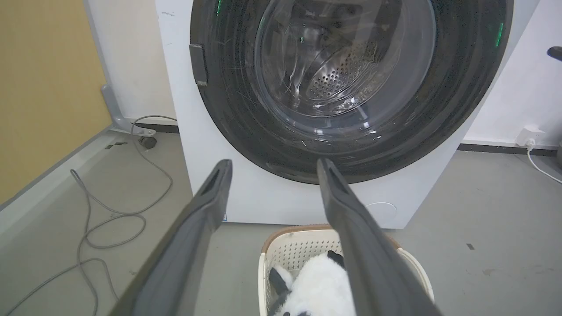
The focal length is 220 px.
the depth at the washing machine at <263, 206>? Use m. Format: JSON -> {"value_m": 0.571}
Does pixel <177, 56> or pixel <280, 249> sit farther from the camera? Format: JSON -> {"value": "pixel <280, 249>"}
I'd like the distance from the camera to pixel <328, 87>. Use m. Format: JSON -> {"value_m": 0.441}
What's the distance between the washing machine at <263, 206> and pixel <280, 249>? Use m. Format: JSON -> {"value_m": 0.124}
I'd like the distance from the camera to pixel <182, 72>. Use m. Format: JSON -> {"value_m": 0.369}
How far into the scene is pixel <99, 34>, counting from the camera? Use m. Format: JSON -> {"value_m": 0.794}
